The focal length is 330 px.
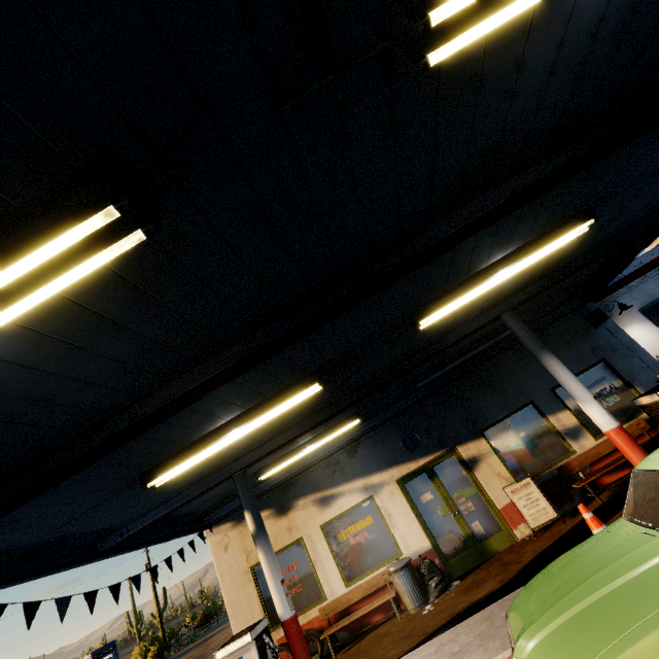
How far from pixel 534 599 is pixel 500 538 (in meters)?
5.89

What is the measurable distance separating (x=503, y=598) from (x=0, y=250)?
302 inches

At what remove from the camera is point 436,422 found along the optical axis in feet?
31.4

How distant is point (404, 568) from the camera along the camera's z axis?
789 cm

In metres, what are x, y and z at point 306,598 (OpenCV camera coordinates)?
(-0.61, 7.14, 8.74)

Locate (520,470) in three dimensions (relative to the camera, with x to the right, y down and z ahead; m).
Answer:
(5.05, 3.72, 8.71)

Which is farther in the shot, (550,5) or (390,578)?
(390,578)

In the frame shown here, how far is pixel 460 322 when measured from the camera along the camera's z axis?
250 inches

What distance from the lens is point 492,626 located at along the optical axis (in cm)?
490

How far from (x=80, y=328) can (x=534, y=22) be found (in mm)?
3522

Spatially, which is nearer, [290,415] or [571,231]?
[571,231]

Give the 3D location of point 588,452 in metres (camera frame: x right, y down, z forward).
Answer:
(6.55, 3.11, 8.33)

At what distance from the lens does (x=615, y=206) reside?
527 cm

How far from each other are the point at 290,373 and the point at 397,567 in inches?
256

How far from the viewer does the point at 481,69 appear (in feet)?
6.94

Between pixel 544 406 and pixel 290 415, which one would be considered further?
pixel 544 406

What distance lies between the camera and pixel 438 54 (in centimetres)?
168

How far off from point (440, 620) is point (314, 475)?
14.6 feet

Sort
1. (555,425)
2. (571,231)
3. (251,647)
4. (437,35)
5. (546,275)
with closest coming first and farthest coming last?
1. (437,35)
2. (571,231)
3. (251,647)
4. (546,275)
5. (555,425)

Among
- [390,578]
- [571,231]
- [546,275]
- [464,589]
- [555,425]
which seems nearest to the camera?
[571,231]

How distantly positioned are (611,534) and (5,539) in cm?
748

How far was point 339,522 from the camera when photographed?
30.3 ft

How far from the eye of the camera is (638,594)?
2555 millimetres
